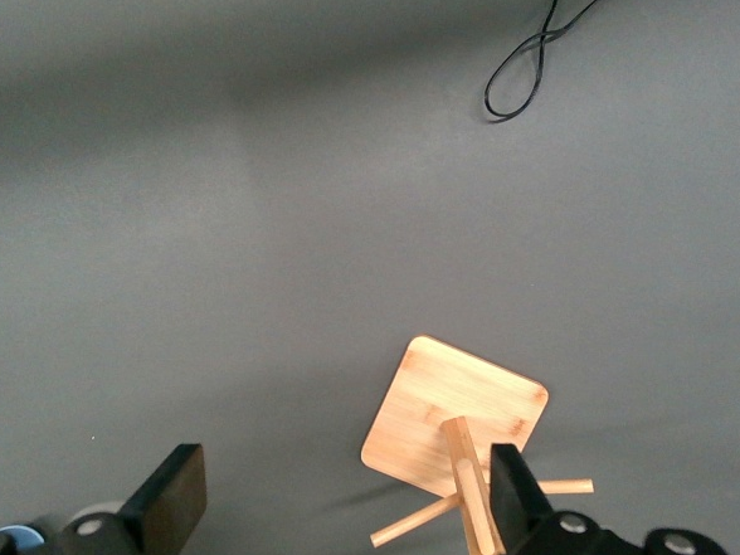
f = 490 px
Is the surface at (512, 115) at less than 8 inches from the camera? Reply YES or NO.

NO.

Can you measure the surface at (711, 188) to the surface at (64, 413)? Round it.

About 30 inches.

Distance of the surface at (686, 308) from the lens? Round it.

About 20 inches.

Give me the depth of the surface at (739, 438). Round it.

About 21 inches.

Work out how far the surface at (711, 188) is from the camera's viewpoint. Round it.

About 20 inches.

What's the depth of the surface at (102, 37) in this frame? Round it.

About 20 inches.

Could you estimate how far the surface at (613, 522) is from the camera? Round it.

About 22 inches.

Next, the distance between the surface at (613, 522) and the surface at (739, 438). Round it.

About 7 inches.

